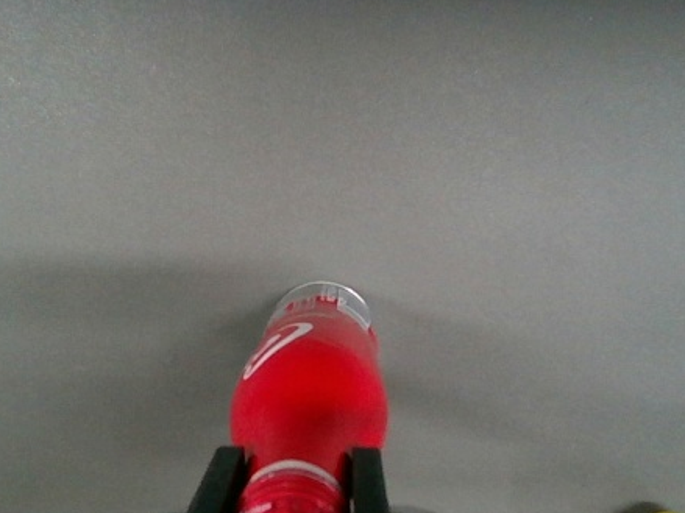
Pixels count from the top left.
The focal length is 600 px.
Find a bottle. Give the pixel, then the depth in inches.
Answer:
(308,392), 6 inches
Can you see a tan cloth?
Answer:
no
